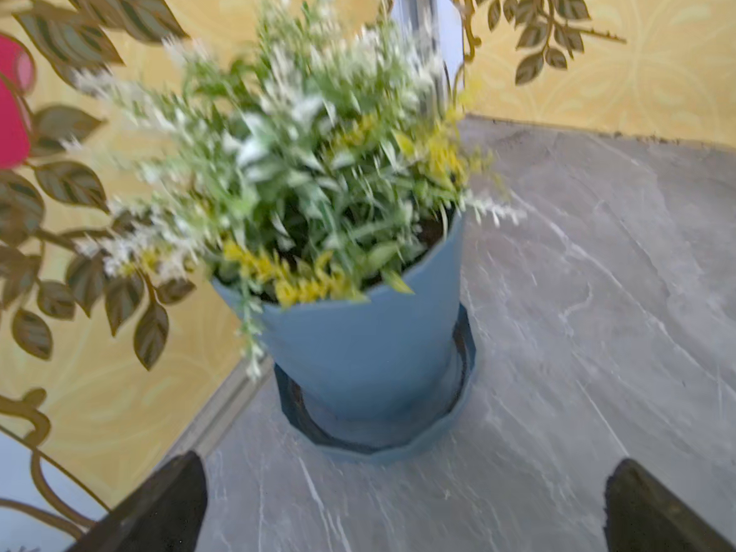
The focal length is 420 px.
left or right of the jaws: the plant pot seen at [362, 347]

Left

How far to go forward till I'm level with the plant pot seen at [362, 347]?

85 millimeters

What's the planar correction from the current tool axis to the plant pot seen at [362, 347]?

Left 14 millimeters, then down 35 millimeters

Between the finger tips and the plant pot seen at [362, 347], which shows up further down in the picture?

The finger tips

